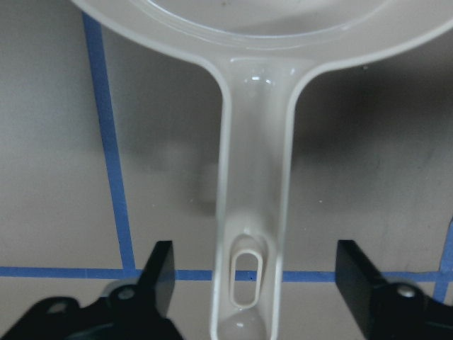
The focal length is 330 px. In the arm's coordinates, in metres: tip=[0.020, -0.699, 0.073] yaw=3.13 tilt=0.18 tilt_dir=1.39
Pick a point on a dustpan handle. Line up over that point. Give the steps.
Dustpan handle: at (253, 212)
Going straight down, the gripper lands at: (256, 249)
Error right in the picture ≈ -0.002 m
Error up in the picture ≈ 0.025 m
Picture right, in the arm's axes = (cos(yaw), sin(yaw)) = (cos(3.13), sin(3.13)) = (-1.000, 0.012)
Picture up, in the arm's axes = (-sin(yaw), cos(yaw)) = (-0.012, -1.000)
Move = error right × picture right + error up × picture up = -0.002 × (-1.000, 0.012) + 0.025 × (-0.012, -1.000) = (0.002, -0.025) m
Target = tip + move = (0.020, -0.699) + (0.002, -0.025) = (0.022, -0.724) m
Distance to move = √(0.002² + (-0.025)²) = 0.025 m
Already lined up (within 0.02 m)? 0.025 ≥ 0.02, so no
